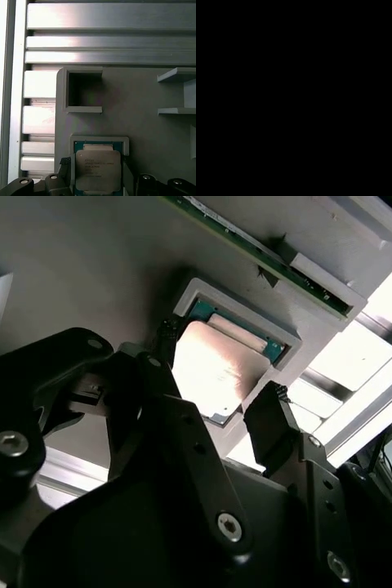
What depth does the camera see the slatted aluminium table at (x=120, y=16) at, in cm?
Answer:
18.6 centimetres
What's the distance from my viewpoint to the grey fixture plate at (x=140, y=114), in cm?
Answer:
17.3 centimetres
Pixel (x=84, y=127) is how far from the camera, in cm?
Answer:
17.0 centimetres
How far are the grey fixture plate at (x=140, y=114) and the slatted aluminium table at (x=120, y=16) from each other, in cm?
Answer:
11.2 centimetres
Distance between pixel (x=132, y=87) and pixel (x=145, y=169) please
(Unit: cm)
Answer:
8.6 centimetres
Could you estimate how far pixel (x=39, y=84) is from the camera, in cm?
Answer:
17.8 centimetres
